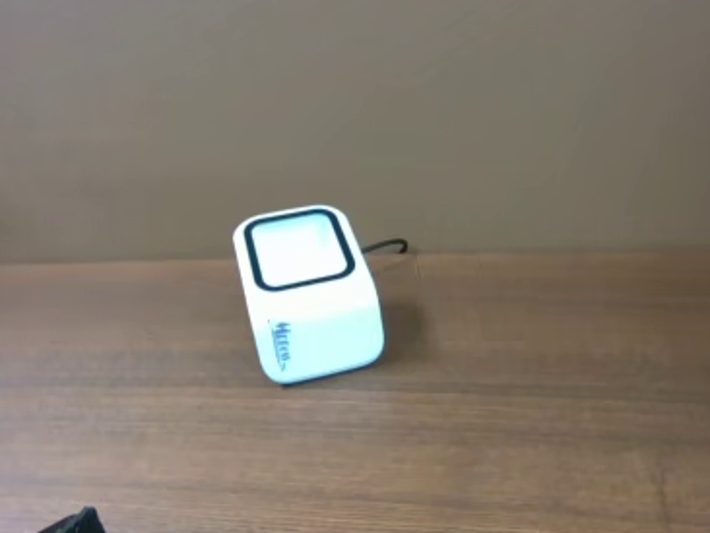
Judging by the image, how wide do you think the white cube scanner is?
roughly 8.7 centimeters
the depth at the white cube scanner?
roughly 43.2 centimeters
